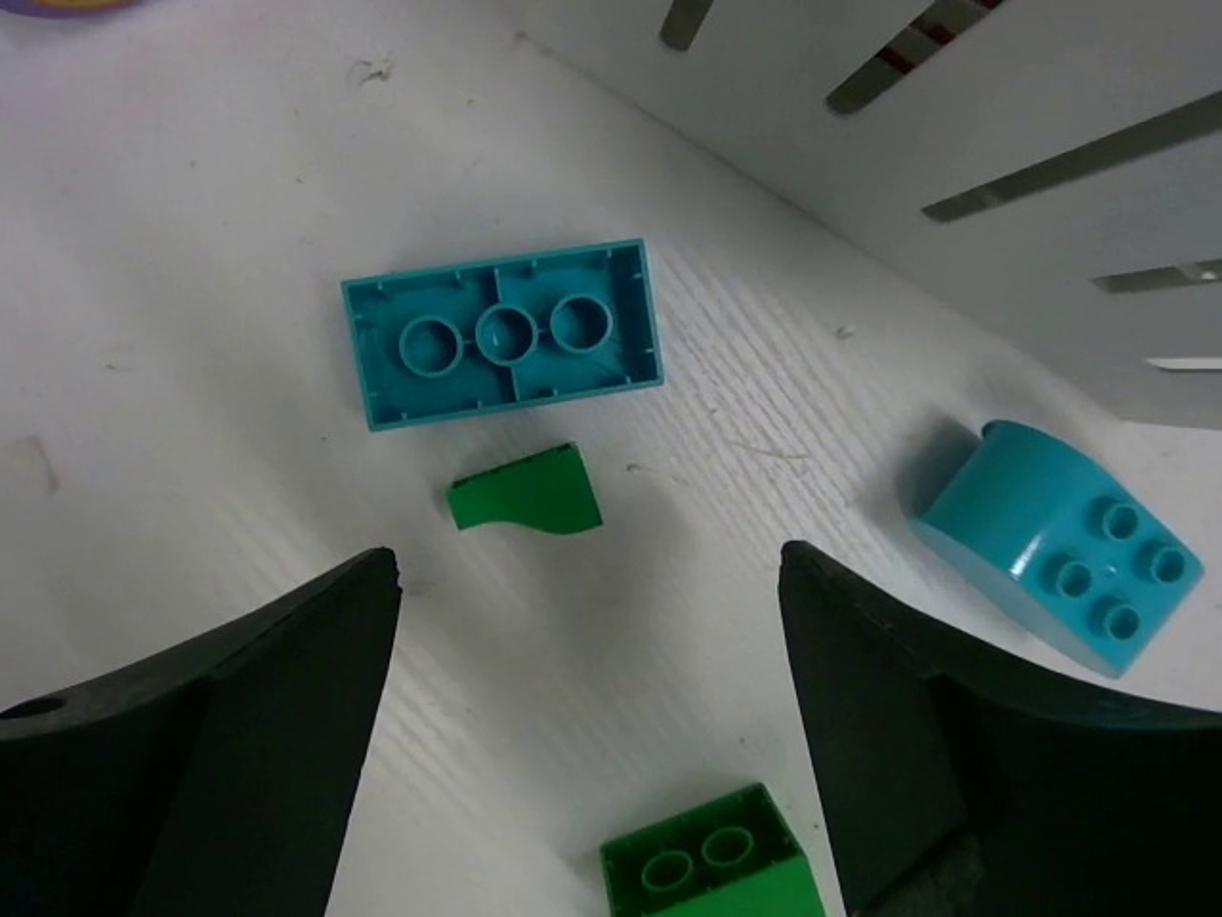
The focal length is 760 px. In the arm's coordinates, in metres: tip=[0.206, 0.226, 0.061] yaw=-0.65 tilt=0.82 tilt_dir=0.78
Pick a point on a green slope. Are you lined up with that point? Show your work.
Green slope: at (527, 497)
Going straight down, the gripper lands at: (577, 541)
Offset right in the picture: about -0.011 m
Offset up in the picture: about 0.010 m
Picture right, in the arm's axes = (cos(yaw), sin(yaw)) = (cos(-0.65), sin(-0.65)) = (0.796, -0.605)
Picture up, in the arm's axes = (-sin(yaw), cos(yaw)) = (0.605, 0.796)
Move = offset right * picture right + offset up * picture up = -0.011 * (0.796, -0.605) + 0.010 * (0.605, 0.796) = (-0.003, 0.015) m
Target = tip + move = (0.206, 0.226) + (-0.003, 0.015) = (0.203, 0.241) m
Length of the move = sqrt((-0.003)^2 + 0.015^2) = 0.015 m
Lined up (within 0.02 m)? 0.015 < 0.02, so yes
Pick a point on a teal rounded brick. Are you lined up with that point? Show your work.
Teal rounded brick: at (1060, 545)
Going straight down, the gripper lands at: (577, 541)
Offset right in the picture: about 0.104 m
Offset up in the picture: about -0.001 m
Picture right, in the arm's axes = (cos(yaw), sin(yaw)) = (cos(-0.65), sin(-0.65)) = (0.796, -0.605)
Picture up, in the arm's axes = (-sin(yaw), cos(yaw)) = (0.605, 0.796)
Move = offset right * picture right + offset up * picture up = 0.104 * (0.796, -0.605) + (-0.001) * (0.605, 0.796) = (0.082, -0.064) m
Target = tip + move = (0.206, 0.226) + (0.082, -0.064) = (0.288, 0.162) m
Length of the move = sqrt(0.082^2 + (-0.064)^2) = 0.104 m
Lined up (within 0.02 m)? 0.104 >= 0.02, so no
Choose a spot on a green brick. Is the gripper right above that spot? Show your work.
Green brick: at (711, 870)
Going straight down, the gripper lands at: (577, 541)
Offset right in the picture: about 0.030 m
Offset up in the picture: about -0.083 m
Picture right, in the arm's axes = (cos(yaw), sin(yaw)) = (cos(-0.65), sin(-0.65)) = (0.796, -0.605)
Picture up, in the arm's axes = (-sin(yaw), cos(yaw)) = (0.605, 0.796)
Move = offset right * picture right + offset up * picture up = 0.030 * (0.796, -0.605) + (-0.083) * (0.605, 0.796) = (-0.026, -0.084) m
Target = tip + move = (0.206, 0.226) + (-0.026, -0.084) = (0.180, 0.142) m
Length of the move = sqrt((-0.026)^2 + (-0.084)^2) = 0.088 m
Lined up (within 0.02 m)? 0.088 >= 0.02, so no
